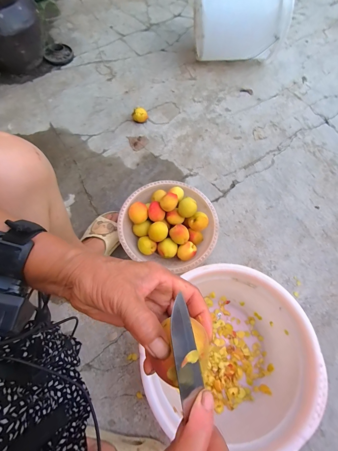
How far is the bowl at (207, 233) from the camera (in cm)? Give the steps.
Opposite edges: (117, 227), (219, 227)
Actual size ≈ 29.8 cm
Size in the image = 219 − 117 = 102 px
Focal length ≈ 240 px
Distance from the camera = focal length × actual size / size in the image = 240 × 29.8 / 102 = 70.1 cm
